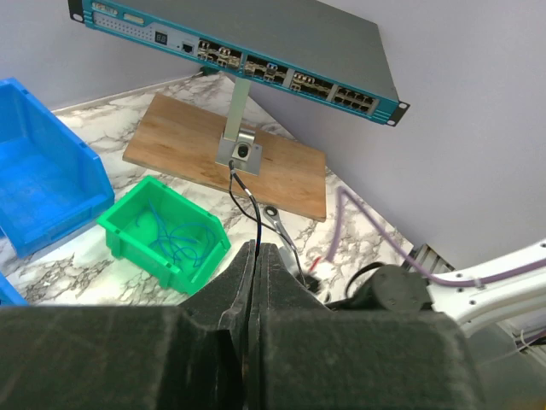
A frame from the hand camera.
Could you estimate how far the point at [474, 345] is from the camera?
70.7 centimeters
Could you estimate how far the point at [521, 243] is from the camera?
69.5 centimeters
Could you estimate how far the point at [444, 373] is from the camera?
2.9 centimeters
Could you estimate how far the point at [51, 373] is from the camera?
2.9 centimeters
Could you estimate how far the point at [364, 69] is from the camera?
51.7 centimeters
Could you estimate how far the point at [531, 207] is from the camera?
65.2 centimeters
